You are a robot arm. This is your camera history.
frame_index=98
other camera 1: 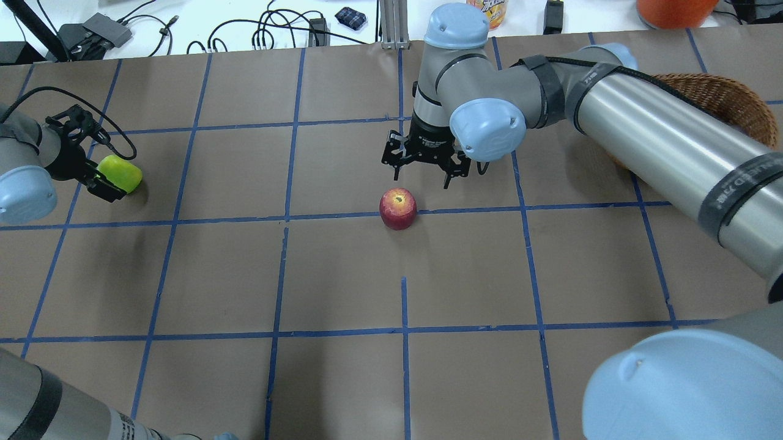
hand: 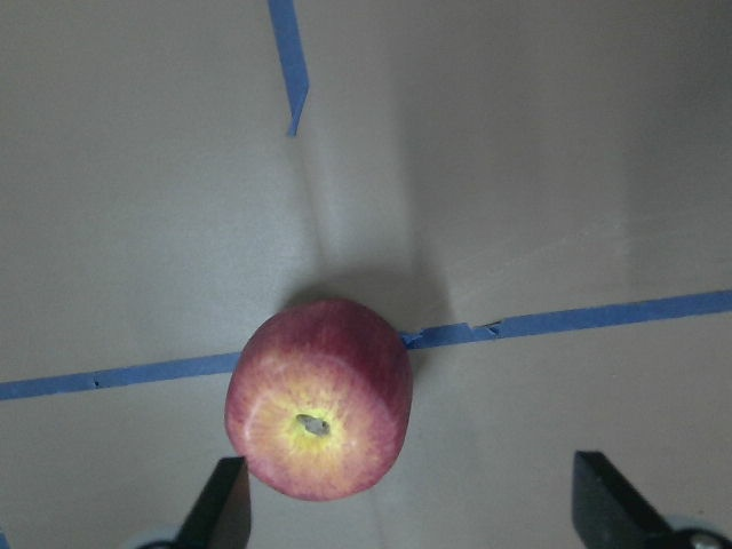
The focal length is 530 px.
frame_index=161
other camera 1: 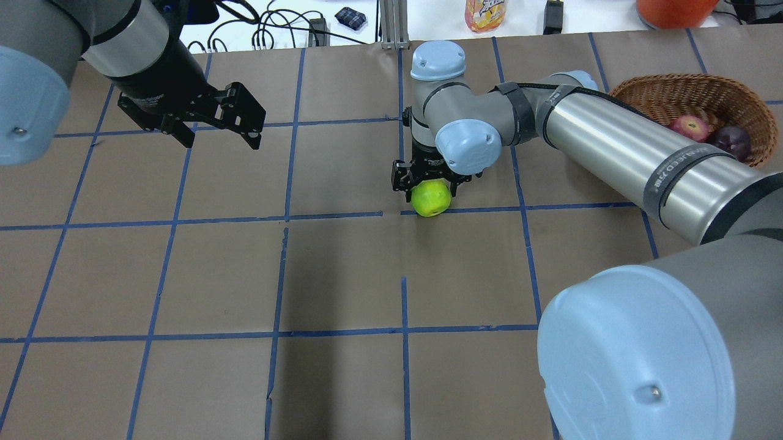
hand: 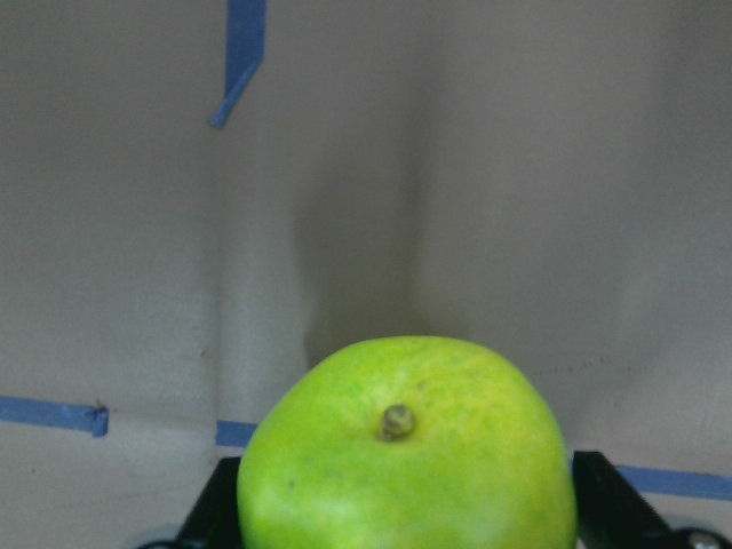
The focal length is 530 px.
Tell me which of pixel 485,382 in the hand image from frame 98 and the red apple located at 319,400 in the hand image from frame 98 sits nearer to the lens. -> I'd say the red apple located at 319,400 in the hand image from frame 98.
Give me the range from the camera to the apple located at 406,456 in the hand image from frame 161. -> The apple located at 406,456 in the hand image from frame 161 sits about 12 cm away.
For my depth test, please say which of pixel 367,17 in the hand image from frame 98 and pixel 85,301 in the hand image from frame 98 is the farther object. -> pixel 85,301 in the hand image from frame 98
